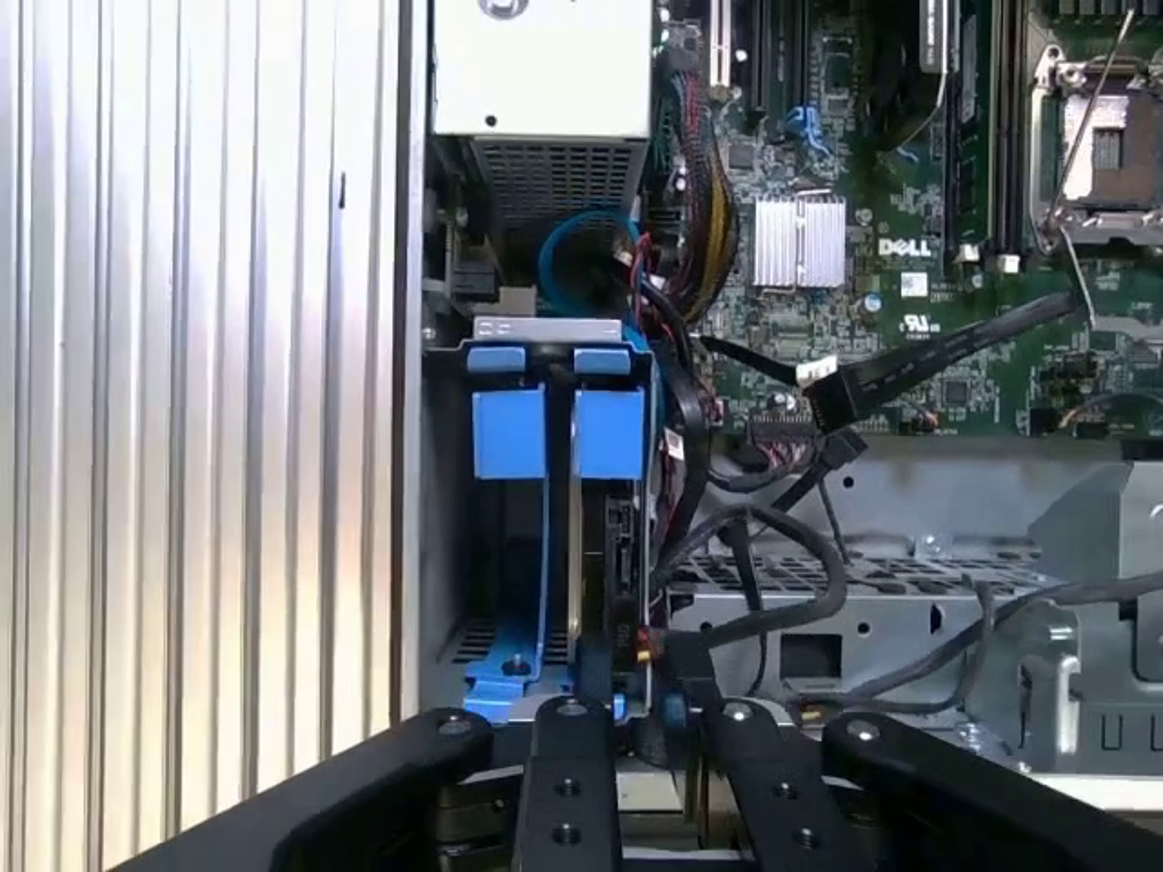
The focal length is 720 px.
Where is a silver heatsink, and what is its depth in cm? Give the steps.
Location: (800, 242)
Opposite edges: (799, 197), (799, 287)
Apparent span = 287 - 197 = 90 px
Physical span ≈ 4.3 cm
Depth = focal length * physical span / apparent span = 720 * 4.3 / 90 = 34.4 cm
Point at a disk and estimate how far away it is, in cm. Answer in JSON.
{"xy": [609, 438], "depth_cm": 21.4}
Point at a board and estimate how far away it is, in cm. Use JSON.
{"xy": [873, 238], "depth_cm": 34.9}
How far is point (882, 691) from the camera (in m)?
0.263
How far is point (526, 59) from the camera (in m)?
0.203
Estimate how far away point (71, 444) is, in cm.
36.5
